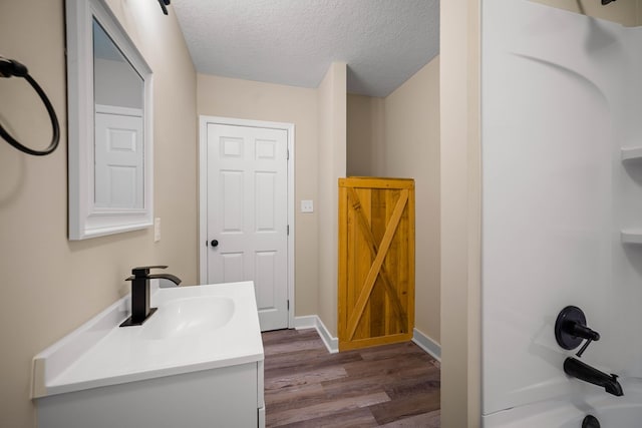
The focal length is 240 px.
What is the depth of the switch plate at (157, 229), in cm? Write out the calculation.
Opposite edges: (157, 217), (157, 241)
Physical size ~ 13.0 cm
Size in the image = 241 - 217 = 24 px
Distance from the camera = focal length * physical size / size in the image = 240 * 13.0 / 24 = 130.0 cm
